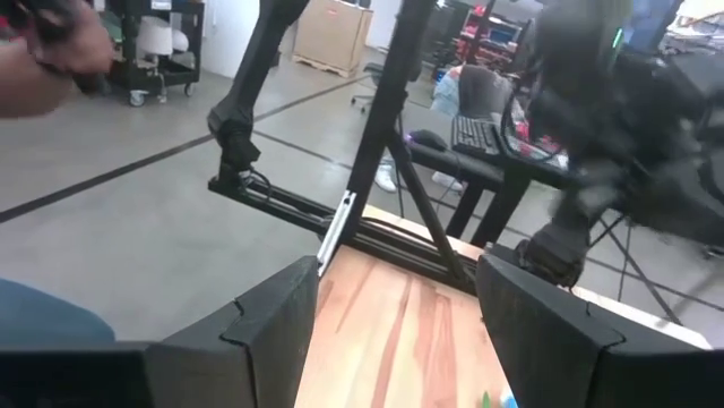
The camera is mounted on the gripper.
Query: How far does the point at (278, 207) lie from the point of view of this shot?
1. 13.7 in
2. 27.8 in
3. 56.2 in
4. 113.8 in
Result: 2.
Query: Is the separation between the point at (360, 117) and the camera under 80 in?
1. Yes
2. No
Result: 2.
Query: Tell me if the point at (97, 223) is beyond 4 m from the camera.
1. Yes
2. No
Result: 2.
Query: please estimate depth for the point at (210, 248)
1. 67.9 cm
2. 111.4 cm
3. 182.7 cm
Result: 3.
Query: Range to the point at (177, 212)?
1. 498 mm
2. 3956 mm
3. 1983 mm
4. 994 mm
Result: 3.
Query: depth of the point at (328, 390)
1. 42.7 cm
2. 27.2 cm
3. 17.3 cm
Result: 1.
